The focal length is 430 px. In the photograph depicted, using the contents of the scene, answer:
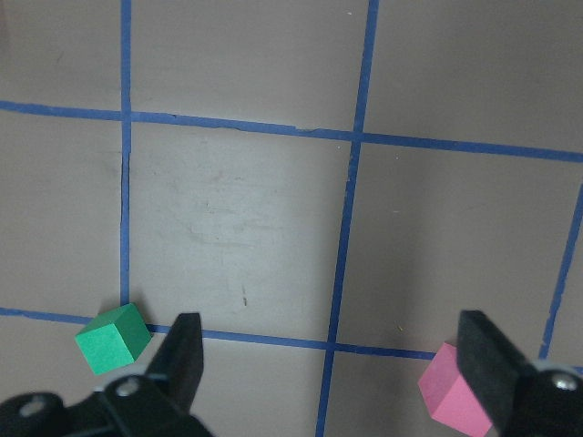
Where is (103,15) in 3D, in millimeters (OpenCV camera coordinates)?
(-191, -197, 414)

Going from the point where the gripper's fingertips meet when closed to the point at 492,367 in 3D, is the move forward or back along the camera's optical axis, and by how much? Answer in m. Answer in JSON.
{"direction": "back", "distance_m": 0.042}

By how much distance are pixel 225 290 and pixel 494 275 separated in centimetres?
29.4

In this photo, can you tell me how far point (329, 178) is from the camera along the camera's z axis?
443 mm

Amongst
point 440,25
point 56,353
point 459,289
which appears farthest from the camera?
point 56,353

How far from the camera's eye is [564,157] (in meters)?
0.430

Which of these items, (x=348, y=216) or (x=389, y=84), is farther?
(x=348, y=216)

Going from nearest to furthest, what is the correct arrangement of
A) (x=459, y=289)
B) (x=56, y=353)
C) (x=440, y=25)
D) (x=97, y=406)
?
1. (x=97, y=406)
2. (x=440, y=25)
3. (x=459, y=289)
4. (x=56, y=353)

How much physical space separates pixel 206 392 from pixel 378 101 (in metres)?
0.385

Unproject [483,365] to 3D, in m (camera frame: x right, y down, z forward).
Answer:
(0.054, 0.043, 0.124)

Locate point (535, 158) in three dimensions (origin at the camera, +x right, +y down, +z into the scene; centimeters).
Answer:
(23.9, -5.9, 43.1)

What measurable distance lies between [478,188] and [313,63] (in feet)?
0.690

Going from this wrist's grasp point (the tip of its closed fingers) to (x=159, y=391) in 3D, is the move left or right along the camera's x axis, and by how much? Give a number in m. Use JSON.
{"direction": "left", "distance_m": 0.045}

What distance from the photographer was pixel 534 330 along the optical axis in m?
0.474

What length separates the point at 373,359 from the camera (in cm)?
48.8

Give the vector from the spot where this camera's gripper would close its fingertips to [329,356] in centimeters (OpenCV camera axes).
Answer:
(2.3, 12.2, 33.1)

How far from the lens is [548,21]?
0.401 metres

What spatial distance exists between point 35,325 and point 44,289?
1.92 inches

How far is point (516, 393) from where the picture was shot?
0.346 feet

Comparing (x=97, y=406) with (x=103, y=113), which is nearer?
(x=97, y=406)

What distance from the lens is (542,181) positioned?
1.431ft

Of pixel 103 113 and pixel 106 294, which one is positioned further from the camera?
pixel 106 294

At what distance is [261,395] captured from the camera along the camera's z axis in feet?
1.657

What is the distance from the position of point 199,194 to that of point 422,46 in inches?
10.56

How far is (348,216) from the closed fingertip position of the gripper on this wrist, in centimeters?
29.8

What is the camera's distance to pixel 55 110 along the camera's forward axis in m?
0.437
